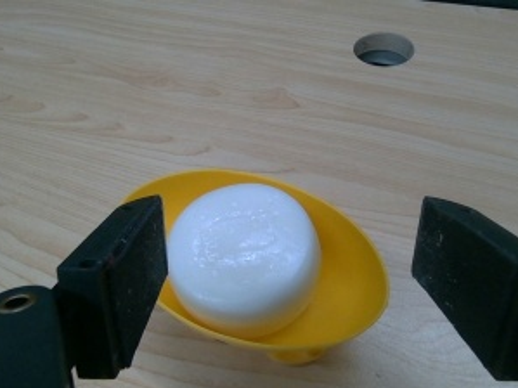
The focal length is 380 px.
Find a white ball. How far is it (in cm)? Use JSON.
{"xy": [243, 241], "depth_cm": 15.5}
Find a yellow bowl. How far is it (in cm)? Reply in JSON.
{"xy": [347, 305], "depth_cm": 15.6}
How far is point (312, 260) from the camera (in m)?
0.152
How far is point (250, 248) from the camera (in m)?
0.153
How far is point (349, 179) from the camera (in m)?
0.247
